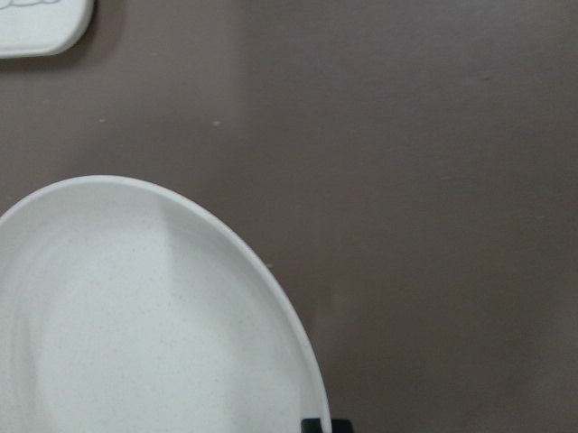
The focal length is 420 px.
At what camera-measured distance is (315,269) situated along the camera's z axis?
0.23 m

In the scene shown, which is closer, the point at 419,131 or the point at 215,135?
the point at 419,131

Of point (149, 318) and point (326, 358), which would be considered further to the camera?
point (326, 358)

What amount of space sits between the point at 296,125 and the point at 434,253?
0.10 metres

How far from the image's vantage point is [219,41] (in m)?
0.24

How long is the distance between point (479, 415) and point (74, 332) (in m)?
0.21

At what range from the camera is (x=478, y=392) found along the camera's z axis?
0.21m

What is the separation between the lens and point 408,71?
8.35 inches

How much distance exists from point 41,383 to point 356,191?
19.5 centimetres

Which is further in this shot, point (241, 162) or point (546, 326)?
point (241, 162)

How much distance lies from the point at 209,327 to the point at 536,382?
6.40 inches

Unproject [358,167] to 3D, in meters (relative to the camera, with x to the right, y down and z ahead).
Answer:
(0.037, -0.025, 0.222)

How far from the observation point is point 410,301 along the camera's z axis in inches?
8.62

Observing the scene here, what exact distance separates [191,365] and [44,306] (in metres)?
0.09

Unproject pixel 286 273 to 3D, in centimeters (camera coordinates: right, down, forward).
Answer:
(-0.2, 3.3, 23.6)

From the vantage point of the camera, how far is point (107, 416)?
20.9cm

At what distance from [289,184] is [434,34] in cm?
10.6

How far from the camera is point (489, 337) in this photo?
0.21 meters

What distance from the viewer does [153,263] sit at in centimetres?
20.7

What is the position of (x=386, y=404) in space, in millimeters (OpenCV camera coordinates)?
(52, 103, 226)

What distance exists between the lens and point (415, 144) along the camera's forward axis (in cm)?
21.3
